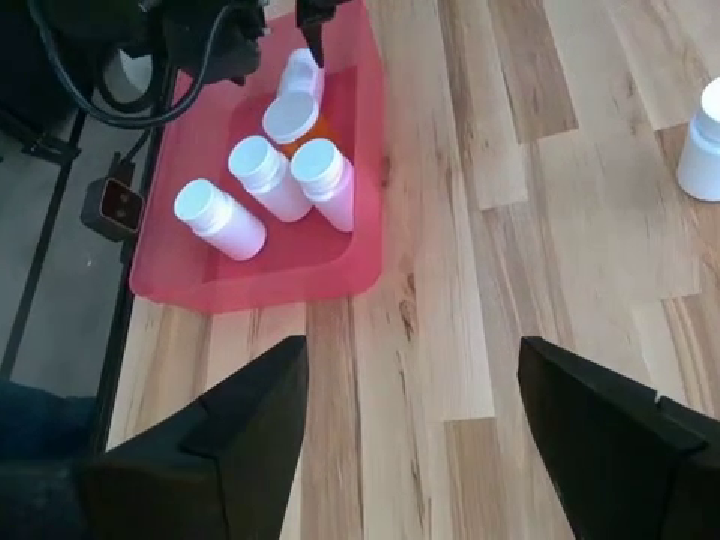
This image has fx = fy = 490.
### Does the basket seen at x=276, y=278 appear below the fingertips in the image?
No.

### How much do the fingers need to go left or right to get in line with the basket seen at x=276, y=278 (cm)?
Best guess: 7.8 cm left.

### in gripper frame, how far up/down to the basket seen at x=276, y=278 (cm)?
The gripper should go 6.5 cm down.

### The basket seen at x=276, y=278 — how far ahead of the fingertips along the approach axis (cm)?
About 21.0 cm along the axis.

